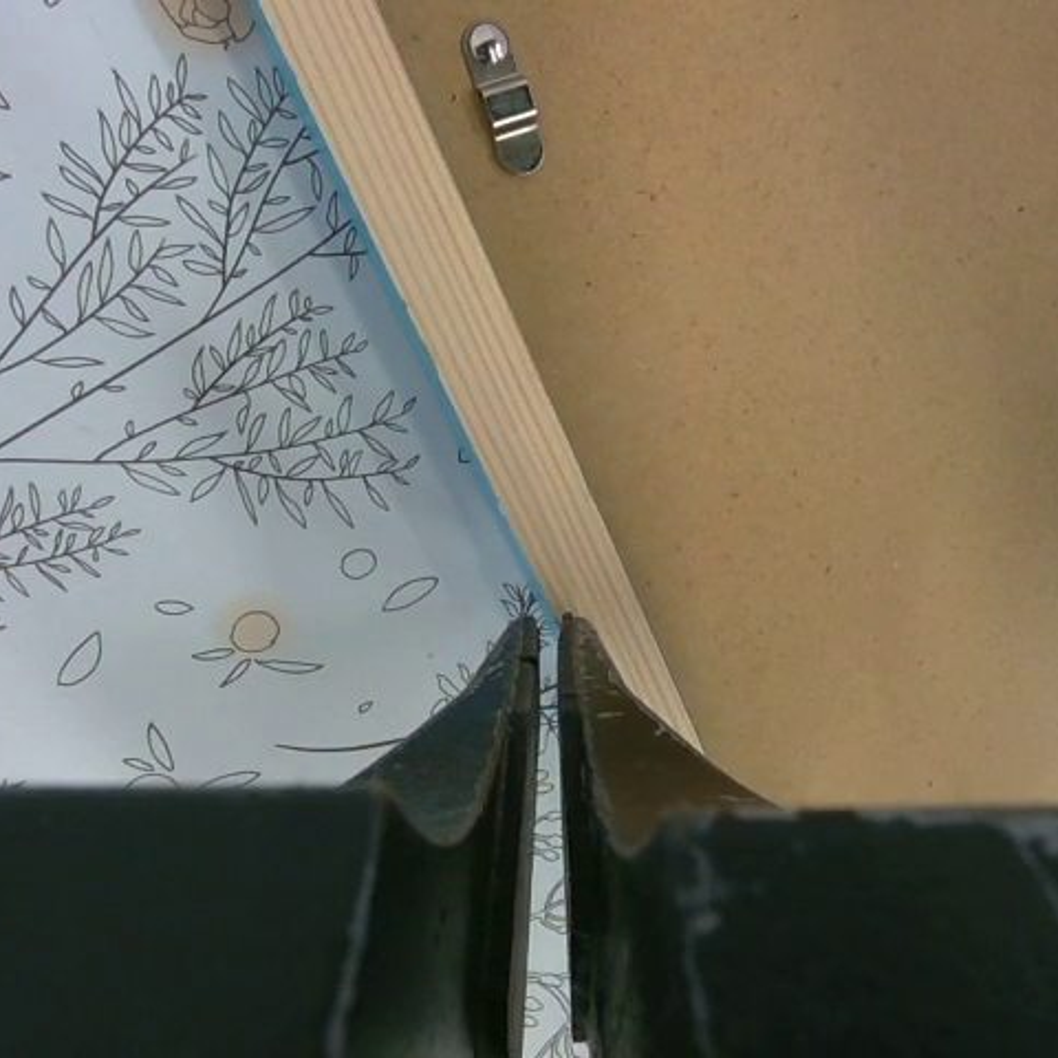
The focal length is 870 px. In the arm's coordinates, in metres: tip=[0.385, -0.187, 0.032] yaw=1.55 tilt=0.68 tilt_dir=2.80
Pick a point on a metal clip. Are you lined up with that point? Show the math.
Metal clip: pixel (508, 98)
Going straight down, the gripper lands at: (520, 608)
Error right in the image ≈ -0.004 m
Error up in the image ≈ 0.088 m
Image right, in the arm's axes = (cos(yaw), sin(yaw)) = (cos(1.55), sin(1.55)) = (0.021, 1.000)
Image up, in the arm's axes = (-sin(yaw), cos(yaw)) = (-1.000, 0.021)
Move = error right · image right + error up · image up = -0.004 · (0.021, 1.000) + 0.088 · (-1.000, 0.021) = (-0.088, -0.002) m
New position = tip + move = (0.385, -0.187) + (-0.088, -0.002) = (0.297, -0.189) m
Distance to move = √((-0.088)² + (-0.002)²) = 0.088 m
Lined up (within 0.02 m)? 0.088 ≥ 0.02, so no
